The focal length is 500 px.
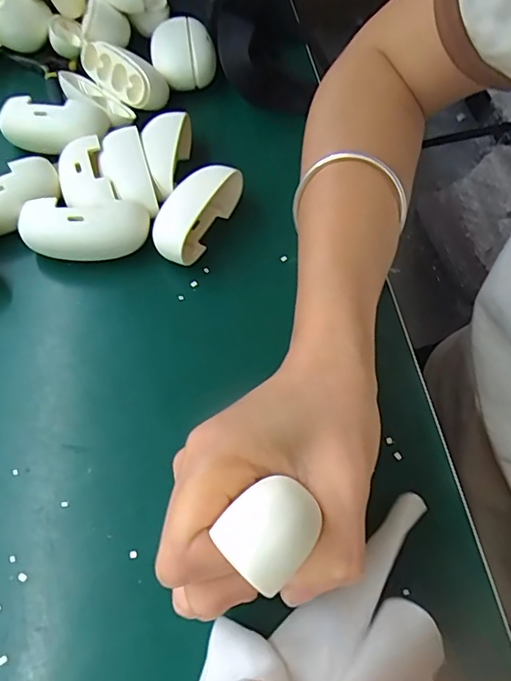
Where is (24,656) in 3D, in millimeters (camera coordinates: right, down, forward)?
(-87, 119, 190)

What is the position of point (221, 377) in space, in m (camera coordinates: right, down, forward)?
(-0.017, 0.019, 0.257)

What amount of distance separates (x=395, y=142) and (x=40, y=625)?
11.12 inches

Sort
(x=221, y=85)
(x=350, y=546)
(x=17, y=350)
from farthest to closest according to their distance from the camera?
(x=221, y=85), (x=17, y=350), (x=350, y=546)

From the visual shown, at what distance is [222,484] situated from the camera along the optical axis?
0.15 meters

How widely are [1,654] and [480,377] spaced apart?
0.986 feet

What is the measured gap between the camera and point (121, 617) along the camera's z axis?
7.81 inches

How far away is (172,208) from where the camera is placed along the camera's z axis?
278 millimetres

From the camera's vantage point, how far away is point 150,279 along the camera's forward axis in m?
0.28

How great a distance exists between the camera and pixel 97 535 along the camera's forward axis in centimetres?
21.2

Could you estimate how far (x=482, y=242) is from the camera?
104.1cm

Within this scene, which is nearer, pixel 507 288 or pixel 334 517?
pixel 334 517

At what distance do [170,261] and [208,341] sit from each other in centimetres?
5.1

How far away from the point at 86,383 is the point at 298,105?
0.25 meters

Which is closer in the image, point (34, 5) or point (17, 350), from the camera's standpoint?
point (17, 350)

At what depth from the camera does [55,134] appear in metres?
0.32

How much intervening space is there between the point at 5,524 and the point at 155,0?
0.37 metres

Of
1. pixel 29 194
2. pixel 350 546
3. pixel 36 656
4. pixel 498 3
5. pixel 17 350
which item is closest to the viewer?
pixel 350 546

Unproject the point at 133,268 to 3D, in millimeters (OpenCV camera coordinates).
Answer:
(-69, -40, 283)

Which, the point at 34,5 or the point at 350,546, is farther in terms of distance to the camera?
the point at 34,5

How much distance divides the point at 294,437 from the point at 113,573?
10.3 centimetres

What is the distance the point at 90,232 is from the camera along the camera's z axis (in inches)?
10.63

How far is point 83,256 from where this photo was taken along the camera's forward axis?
276 millimetres
